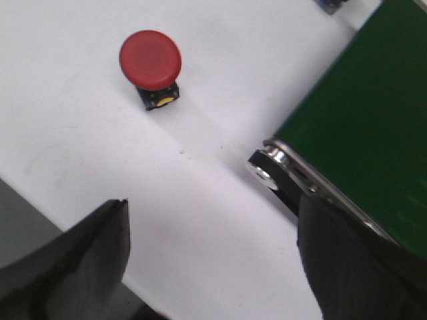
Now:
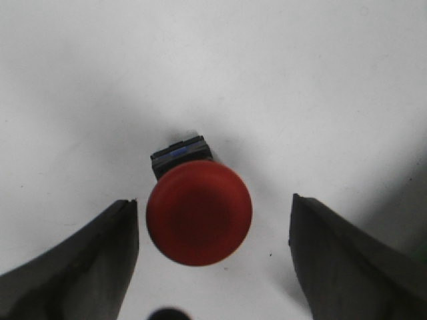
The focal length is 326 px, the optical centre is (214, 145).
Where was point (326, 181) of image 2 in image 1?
[255, 93]
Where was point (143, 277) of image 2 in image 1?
[129, 165]
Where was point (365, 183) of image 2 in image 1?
[283, 93]
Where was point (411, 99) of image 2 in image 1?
[306, 35]
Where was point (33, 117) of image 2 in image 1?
[50, 54]
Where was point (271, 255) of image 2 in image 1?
[221, 147]
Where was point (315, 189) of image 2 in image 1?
[248, 98]
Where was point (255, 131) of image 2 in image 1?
[200, 60]
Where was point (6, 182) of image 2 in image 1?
[32, 97]
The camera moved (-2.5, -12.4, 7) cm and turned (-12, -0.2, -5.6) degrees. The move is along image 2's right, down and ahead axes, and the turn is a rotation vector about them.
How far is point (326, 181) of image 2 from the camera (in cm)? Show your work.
Same point in image 1: (255, 93)
Lens distortion: small
Without the rotation = (255, 93) rotated by (12, 0.2, 5.6) degrees = (267, 24)
Disparity in y = 24 − 181 = -157 px
Pixels from centre = 24 − 145 = -121 px
Depth = (focal length × move down − pixels from centre × move ahead) / disparity = (326 × (-12.4) − (-121) × 7) / (-157) = (-4042.4 − (-847)) / (-157) = -3195.4 / (-157) = 20.4 cm
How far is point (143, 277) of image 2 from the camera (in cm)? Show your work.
Same point in image 1: (129, 165)
Lens distortion: small
Without the rotation = (129, 165) rotated by (12, 0.2, 5.6) degrees = (131, 88)
Disparity in y = 88 − 277 = -189 px
Pixels from centre = 88 − 145 = -57 px
Depth = (focal length × move down − pixels from centre × move ahead) / disparity = (326 × (-12.4) − (-57) × 7) / (-189) = (-4042.4 − (-399)) / (-189) = -3643.4 / (-189) = 19.3 cm
